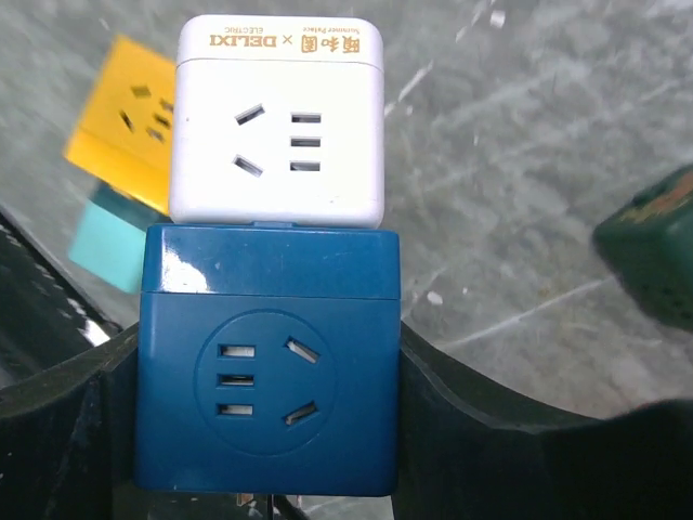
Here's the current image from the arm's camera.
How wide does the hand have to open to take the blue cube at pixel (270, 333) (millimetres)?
approximately 58 mm
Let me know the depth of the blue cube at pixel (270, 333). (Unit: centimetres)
approximately 10.5 cm
